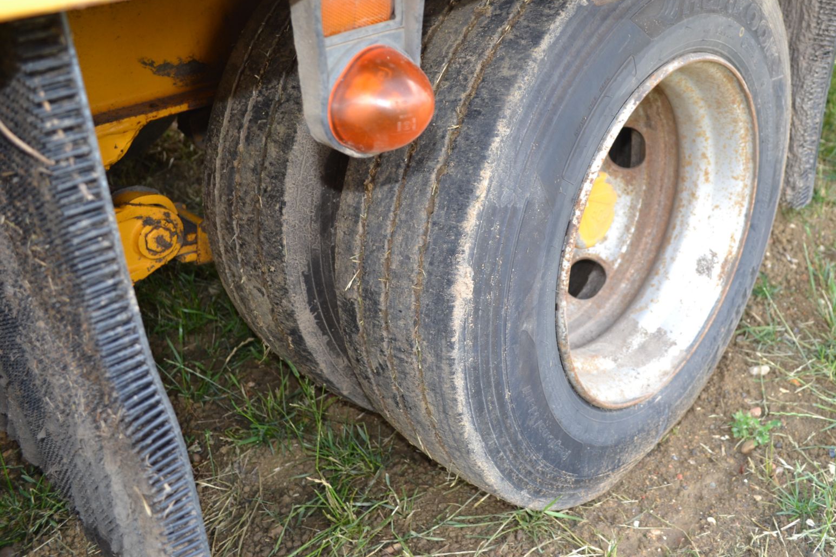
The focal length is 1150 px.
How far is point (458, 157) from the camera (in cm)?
113.4
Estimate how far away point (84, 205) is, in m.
0.867
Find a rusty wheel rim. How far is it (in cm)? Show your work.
Position in the image: (656, 230)
Edges: (599, 404), (715, 56)
Size in pixels = sqrt((715 - 599)^2 + (404 - 56)^2) = 367 px
Real size ≈ 51.2 cm
Distance = focal length * real size / size in pixels = 1150 * 51.2 / 367 = 160.4 cm
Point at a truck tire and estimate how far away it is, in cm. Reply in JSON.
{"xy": [535, 225], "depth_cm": 118.3}
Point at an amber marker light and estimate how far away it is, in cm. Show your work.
Position in the image: (379, 101)
Edges: (345, 145), (412, 61)
Size in pixels = sqrt((412 - 345)^2 + (145 - 61)^2) = 107 px
Real size ≈ 9.0 cm
Distance = focal length * real size / size in pixels = 1150 * 9.0 / 107 = 96.7 cm
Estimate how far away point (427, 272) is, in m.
1.145
